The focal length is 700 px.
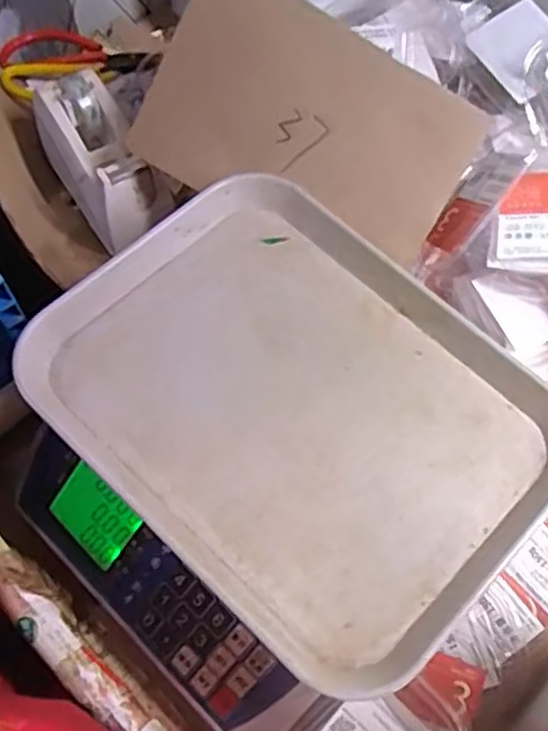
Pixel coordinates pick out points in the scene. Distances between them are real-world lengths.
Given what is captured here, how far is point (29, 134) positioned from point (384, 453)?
16.56 inches

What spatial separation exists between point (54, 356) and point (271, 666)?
218mm

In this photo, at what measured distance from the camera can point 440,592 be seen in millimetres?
356

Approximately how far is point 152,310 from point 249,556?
0.542 feet

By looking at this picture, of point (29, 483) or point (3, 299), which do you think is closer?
point (29, 483)

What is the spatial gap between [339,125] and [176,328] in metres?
0.18

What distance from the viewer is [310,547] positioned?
368mm

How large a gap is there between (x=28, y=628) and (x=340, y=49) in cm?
42.0

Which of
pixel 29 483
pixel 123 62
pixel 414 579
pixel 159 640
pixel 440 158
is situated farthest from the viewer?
pixel 123 62

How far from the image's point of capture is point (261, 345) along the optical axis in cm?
42.9

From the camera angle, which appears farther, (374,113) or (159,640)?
(374,113)

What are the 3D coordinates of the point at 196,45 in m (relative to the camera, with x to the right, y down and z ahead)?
(-0.050, -0.209, 0.485)

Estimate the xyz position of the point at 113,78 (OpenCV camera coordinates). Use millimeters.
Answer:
(-140, -250, 646)

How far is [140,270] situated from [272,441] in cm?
13.8

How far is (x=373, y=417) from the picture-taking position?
0.41 m

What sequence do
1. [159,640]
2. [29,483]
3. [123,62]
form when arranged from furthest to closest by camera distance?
[123,62], [29,483], [159,640]

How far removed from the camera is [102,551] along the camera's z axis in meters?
0.42

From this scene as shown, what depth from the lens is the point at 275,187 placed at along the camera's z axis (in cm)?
46.8

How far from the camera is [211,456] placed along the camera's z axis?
0.39 m

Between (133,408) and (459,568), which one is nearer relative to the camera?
(459,568)

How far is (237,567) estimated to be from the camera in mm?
363

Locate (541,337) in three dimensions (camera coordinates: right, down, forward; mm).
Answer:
(184, -18, 478)

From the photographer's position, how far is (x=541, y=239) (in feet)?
1.52
